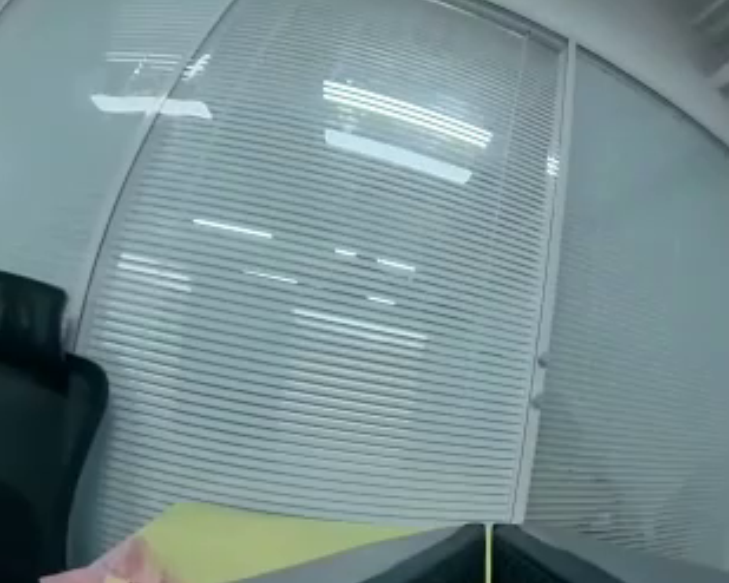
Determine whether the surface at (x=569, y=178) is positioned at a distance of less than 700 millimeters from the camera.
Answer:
No.
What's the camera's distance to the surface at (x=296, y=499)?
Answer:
680 millimeters.
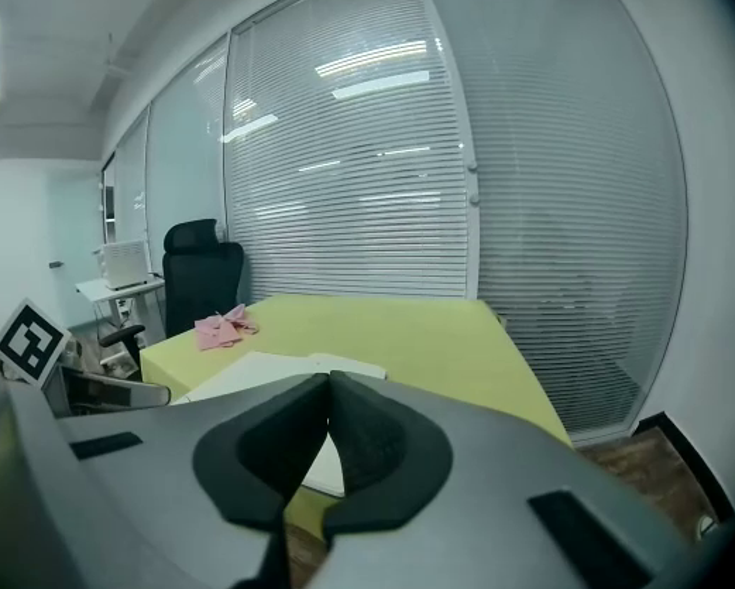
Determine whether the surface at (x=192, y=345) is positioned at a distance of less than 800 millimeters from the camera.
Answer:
Yes.
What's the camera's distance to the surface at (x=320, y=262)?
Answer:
793 millimeters.
